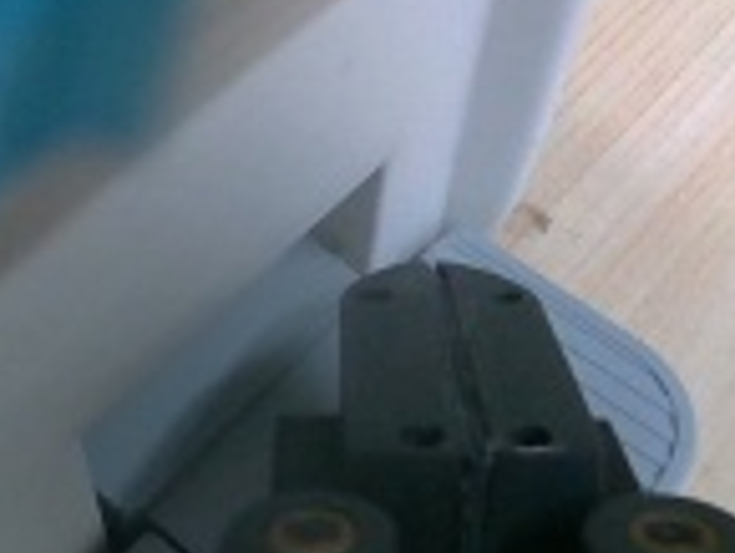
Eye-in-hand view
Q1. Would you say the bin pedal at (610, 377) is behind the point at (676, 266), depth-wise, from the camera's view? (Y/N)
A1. N

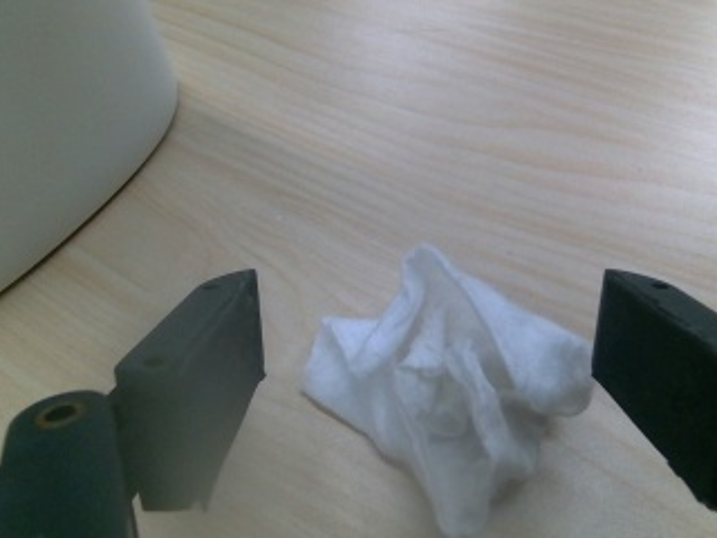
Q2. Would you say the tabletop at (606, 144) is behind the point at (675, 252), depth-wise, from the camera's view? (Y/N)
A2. Y

